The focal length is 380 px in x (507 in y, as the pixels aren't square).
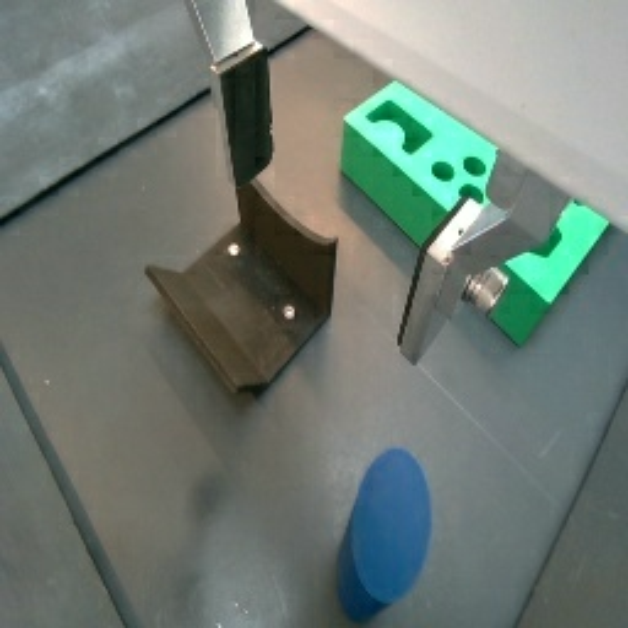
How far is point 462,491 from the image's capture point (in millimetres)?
280

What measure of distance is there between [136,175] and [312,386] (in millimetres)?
274

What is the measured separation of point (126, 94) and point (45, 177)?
0.114m

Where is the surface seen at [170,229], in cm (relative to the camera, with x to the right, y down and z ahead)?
(-13.9, -6.5, 38.9)

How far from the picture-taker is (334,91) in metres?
0.493

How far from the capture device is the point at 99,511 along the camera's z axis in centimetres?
27.2

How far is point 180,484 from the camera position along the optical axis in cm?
28.0

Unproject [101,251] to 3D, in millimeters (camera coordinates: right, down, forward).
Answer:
(-202, -46, 375)

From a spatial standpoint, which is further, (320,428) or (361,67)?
(361,67)

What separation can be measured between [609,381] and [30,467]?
0.453 metres

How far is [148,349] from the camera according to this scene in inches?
12.92

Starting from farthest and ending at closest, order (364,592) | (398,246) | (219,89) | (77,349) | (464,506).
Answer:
(398,246) > (77,349) > (464,506) > (364,592) > (219,89)

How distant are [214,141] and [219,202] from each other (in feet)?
0.257

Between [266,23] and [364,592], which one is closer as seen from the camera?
[364,592]

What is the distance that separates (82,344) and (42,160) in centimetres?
18.1

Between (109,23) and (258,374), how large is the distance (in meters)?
0.362

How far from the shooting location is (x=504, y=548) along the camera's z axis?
264mm

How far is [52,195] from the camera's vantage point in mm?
409

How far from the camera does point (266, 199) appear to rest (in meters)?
0.324

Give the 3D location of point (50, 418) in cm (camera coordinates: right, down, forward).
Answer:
(-20.4, 6.2, 30.1)

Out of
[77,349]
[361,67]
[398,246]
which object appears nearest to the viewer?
[77,349]

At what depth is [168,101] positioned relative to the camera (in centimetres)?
46.2

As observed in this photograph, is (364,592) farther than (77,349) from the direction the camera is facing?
No
